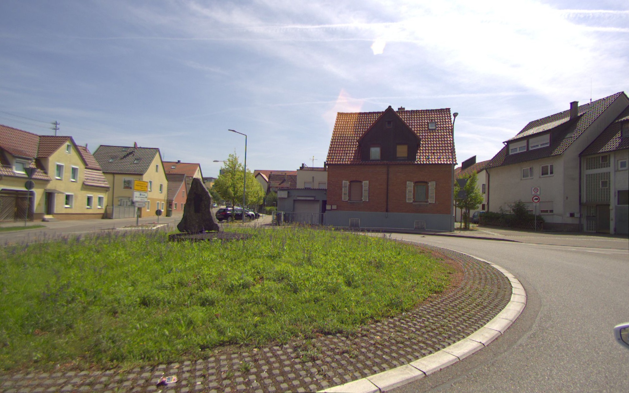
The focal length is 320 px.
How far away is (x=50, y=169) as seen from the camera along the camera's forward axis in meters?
28.4

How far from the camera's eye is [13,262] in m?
5.78

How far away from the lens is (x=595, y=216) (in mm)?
27363

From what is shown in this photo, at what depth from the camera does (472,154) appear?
4988cm

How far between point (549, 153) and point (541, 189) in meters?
3.25

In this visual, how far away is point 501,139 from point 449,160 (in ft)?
52.7

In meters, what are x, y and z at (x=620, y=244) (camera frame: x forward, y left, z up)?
(15.66, -14.75, -2.15)

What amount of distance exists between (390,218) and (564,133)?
1835cm

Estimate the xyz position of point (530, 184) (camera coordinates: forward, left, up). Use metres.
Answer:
(27.14, -17.96, 1.16)

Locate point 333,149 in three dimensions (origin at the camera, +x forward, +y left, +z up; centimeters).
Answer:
(2619, -132, 384)

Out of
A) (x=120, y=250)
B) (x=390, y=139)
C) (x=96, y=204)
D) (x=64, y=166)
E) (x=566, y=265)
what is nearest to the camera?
(x=120, y=250)

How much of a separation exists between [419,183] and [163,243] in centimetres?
2000

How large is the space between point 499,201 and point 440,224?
1468 cm

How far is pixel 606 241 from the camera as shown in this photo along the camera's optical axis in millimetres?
17068

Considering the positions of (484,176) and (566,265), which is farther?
(484,176)

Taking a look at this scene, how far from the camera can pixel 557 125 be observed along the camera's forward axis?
29.3 m

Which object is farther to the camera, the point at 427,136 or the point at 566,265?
the point at 427,136

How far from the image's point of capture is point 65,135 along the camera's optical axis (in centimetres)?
2988

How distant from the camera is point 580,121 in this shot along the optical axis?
91.7ft

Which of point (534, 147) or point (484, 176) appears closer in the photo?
point (534, 147)

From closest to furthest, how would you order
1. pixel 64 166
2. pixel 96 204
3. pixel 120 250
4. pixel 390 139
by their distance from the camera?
pixel 120 250
pixel 390 139
pixel 64 166
pixel 96 204

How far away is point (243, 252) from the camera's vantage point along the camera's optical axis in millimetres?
6582

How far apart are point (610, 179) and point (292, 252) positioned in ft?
96.4
